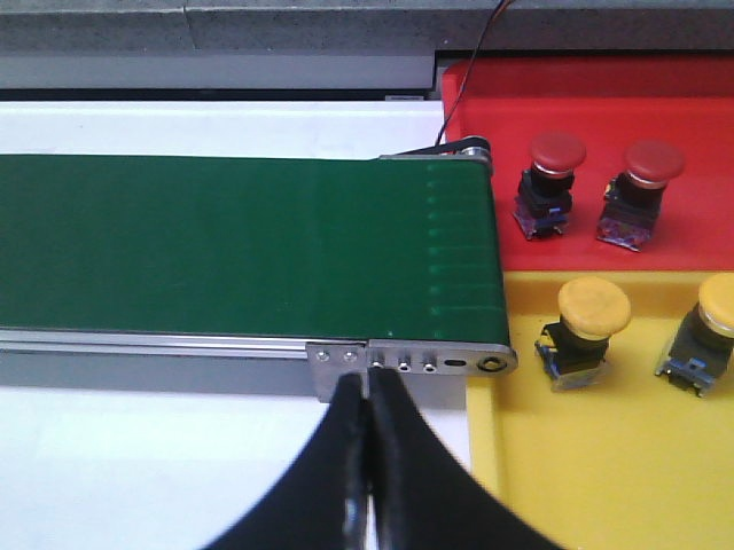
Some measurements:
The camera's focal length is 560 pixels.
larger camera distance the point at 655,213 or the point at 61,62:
point at 61,62
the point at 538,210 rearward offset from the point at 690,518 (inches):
4.3
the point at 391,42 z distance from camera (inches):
20.0
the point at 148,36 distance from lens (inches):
20.2
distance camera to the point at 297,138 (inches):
20.9
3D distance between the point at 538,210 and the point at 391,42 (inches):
8.3
